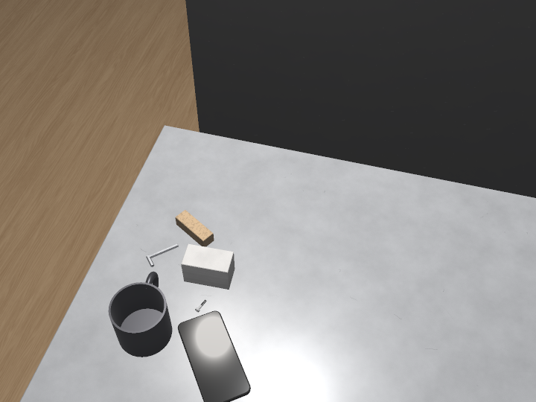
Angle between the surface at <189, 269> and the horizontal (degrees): 89
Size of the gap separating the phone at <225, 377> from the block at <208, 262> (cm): 4.4
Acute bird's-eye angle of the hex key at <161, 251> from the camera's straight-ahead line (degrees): 61
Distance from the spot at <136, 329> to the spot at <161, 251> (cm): 14.4
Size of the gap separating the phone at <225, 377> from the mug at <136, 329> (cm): 0.9
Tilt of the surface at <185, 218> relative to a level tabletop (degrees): 1
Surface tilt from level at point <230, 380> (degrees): 0
